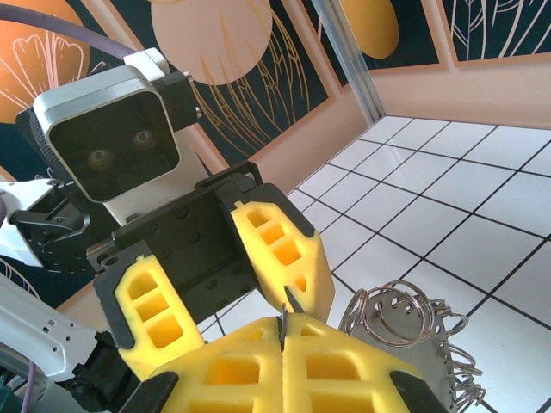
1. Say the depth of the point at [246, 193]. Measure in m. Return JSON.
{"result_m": 0.162}
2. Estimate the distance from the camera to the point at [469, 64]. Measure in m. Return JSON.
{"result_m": 0.597}
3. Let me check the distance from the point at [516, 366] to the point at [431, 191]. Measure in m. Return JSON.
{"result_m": 0.303}
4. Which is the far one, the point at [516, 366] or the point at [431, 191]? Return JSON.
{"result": "point at [431, 191]"}
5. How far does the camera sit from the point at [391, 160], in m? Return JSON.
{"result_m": 0.696}
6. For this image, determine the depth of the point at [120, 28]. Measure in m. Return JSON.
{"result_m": 0.644}
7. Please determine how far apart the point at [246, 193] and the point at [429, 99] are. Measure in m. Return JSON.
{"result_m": 0.700}
